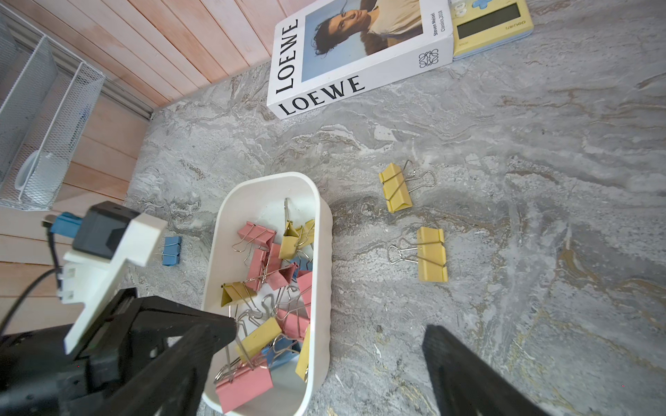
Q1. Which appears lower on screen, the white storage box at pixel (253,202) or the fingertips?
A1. In the photo, the fingertips appear lower than the white storage box at pixel (253,202).

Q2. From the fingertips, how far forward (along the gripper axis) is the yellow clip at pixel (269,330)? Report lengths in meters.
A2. Approximately 0.125 m.

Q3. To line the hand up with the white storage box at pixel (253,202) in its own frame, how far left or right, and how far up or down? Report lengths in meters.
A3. In the gripper frame, pointing the fingers straight at the white storage box at pixel (253,202) calls for a shift of 0.103 m left and 0.067 m down.

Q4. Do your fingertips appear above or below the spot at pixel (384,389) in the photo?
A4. The fingertips appear above the spot at pixel (384,389) in the photo.

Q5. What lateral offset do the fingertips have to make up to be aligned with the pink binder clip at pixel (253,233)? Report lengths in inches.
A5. For the pink binder clip at pixel (253,233): 3.9 in left.

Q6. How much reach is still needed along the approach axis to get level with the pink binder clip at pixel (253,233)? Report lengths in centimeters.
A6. Approximately 22.5 cm.

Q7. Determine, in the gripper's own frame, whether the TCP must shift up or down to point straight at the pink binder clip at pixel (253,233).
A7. In gripper coordinates, pointing straight at the pink binder clip at pixel (253,233) requires the gripper to move down.

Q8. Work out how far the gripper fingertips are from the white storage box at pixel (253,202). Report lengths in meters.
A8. It's 0.283 m.

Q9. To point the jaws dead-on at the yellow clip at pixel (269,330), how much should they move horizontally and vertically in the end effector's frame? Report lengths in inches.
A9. In the tool frame, pointing the fingers straight at the yellow clip at pixel (269,330) calls for a shift of 2.4 in left and 6.4 in down.

